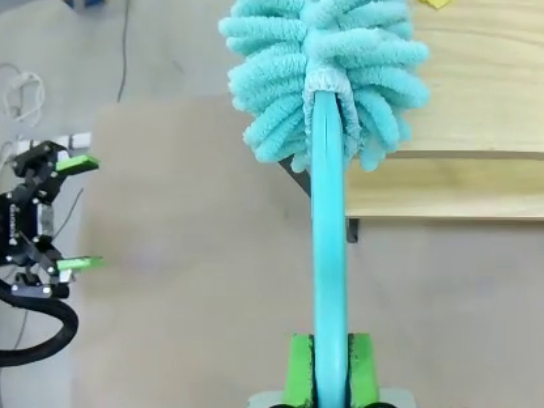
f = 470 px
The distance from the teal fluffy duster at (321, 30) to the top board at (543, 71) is 0.156 m.
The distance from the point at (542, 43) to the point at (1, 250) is 0.473 m.
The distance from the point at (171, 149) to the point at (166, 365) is 0.296 m.
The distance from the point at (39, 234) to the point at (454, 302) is 0.456 m.
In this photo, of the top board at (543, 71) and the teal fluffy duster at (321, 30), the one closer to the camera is the teal fluffy duster.
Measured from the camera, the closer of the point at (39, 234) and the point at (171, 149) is the point at (39, 234).
